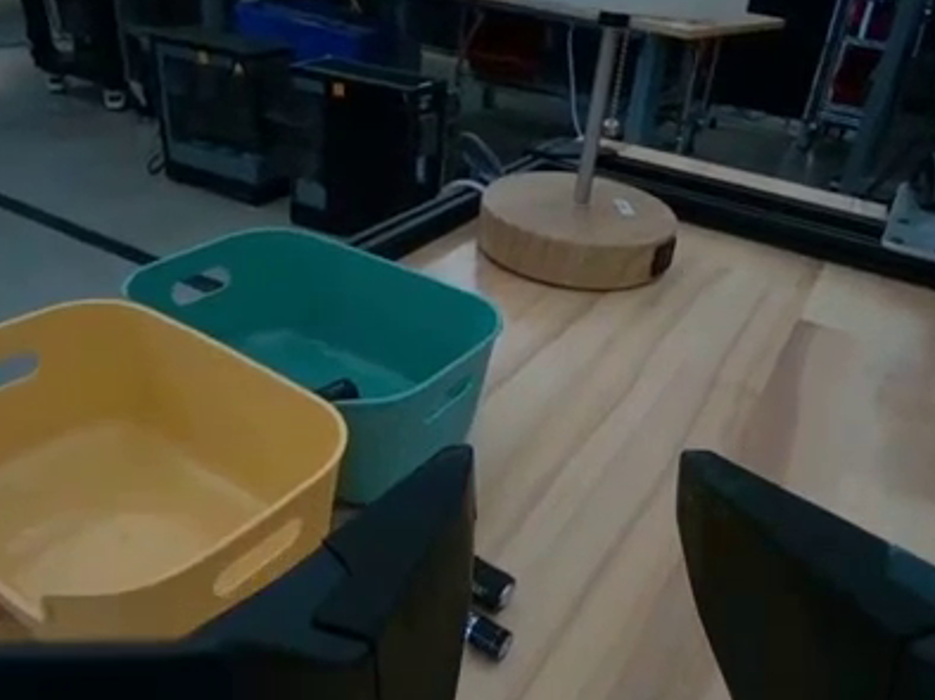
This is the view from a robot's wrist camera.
Question: How far is the yellow tray seen at (96, 471) from the end of the gripper fingers, in cm?
Answer: 27.0

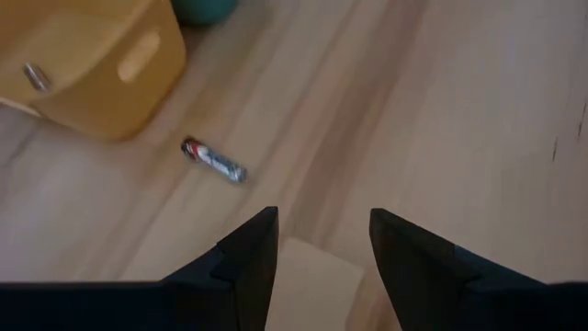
Question: How far is the battery from the end of the gripper fingers, in cm?
Answer: 8.7

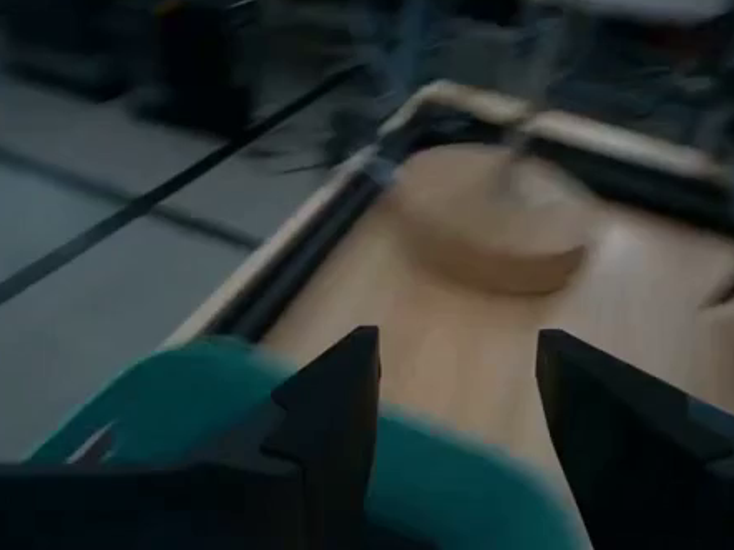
Question: How far is the teal tray seen at (188, 401) from the end of the gripper fingers, in cm?
Answer: 12.8

